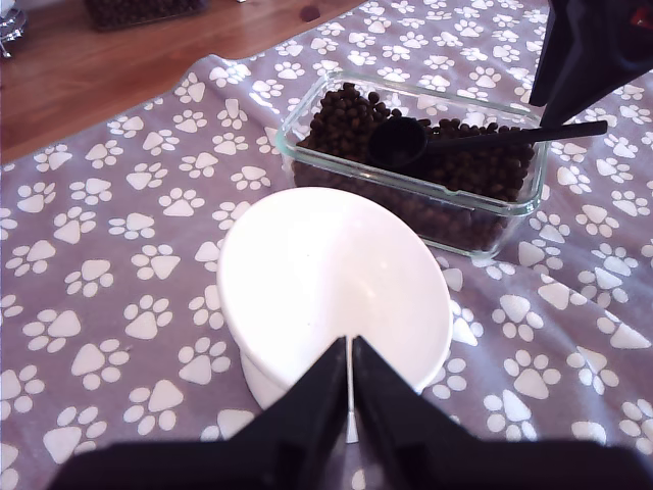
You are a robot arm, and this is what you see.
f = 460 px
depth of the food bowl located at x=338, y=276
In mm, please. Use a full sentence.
The depth of the food bowl located at x=338, y=276 is 283mm.
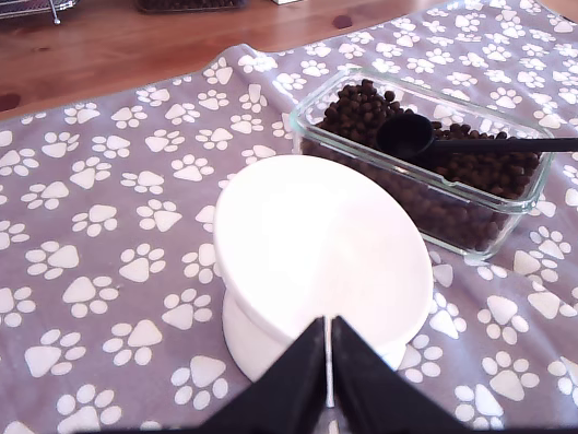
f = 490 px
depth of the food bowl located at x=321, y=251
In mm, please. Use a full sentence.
The depth of the food bowl located at x=321, y=251 is 308mm.
